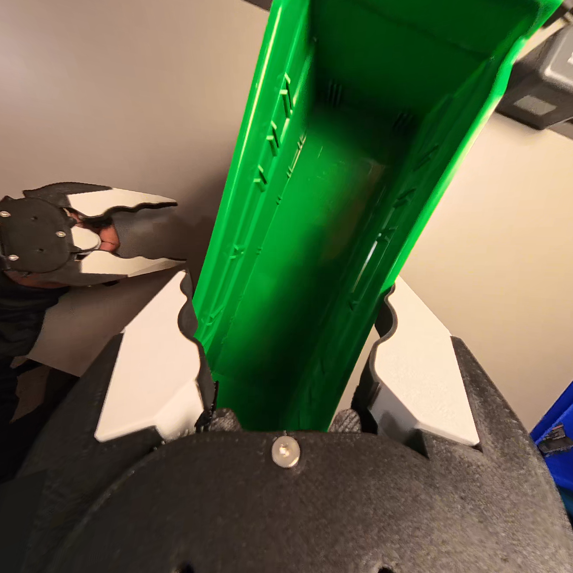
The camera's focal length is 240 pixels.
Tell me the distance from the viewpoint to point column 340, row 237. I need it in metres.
I'd say 0.211 m.
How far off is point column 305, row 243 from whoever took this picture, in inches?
I'd estimate 8.5 in.
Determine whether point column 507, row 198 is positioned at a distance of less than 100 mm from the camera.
No.
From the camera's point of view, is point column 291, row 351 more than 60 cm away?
No.
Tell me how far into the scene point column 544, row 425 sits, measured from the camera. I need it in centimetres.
36.9 cm from the camera.
